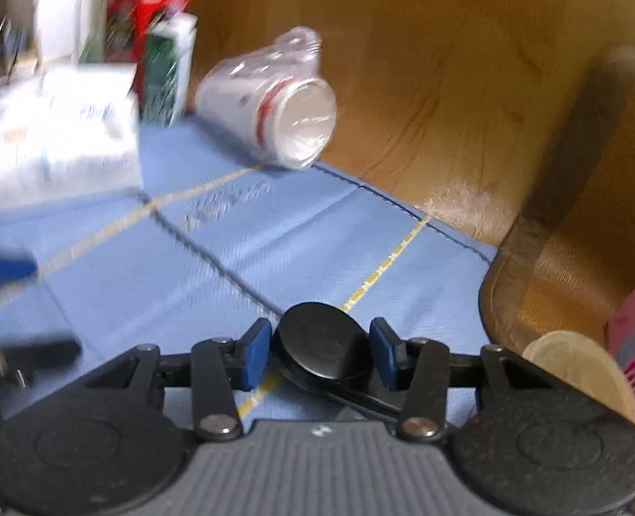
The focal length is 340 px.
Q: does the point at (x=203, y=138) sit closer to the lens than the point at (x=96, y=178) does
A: No
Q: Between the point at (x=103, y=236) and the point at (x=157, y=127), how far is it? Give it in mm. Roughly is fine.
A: 194 mm
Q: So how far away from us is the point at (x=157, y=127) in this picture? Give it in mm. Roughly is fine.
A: 340 mm
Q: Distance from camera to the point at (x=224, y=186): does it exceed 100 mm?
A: Yes
